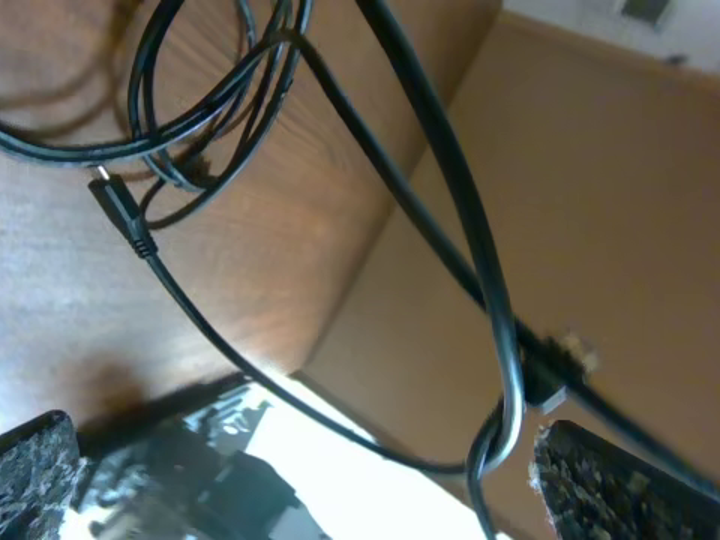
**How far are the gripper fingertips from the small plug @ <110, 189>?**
24.6 cm

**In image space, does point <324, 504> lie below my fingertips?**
yes

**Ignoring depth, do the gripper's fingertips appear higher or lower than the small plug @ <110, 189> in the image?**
lower

